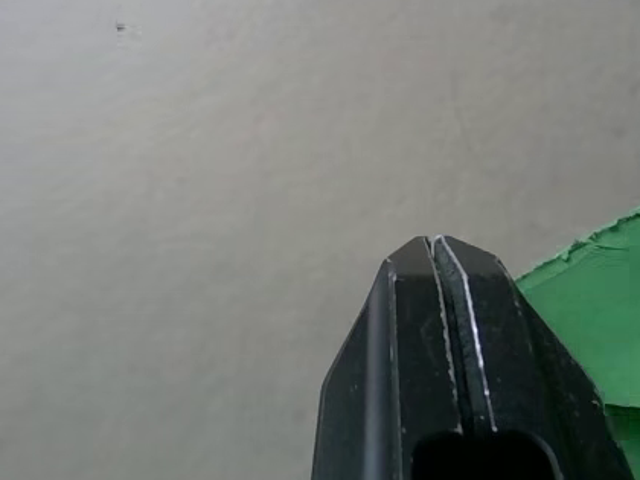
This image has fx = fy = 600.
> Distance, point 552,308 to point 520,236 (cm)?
1.5 cm
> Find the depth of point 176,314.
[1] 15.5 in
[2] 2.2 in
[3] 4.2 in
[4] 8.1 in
3
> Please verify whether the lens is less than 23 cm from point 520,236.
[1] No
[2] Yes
2
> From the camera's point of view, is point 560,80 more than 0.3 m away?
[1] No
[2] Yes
1
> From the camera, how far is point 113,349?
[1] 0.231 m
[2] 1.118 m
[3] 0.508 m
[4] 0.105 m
4
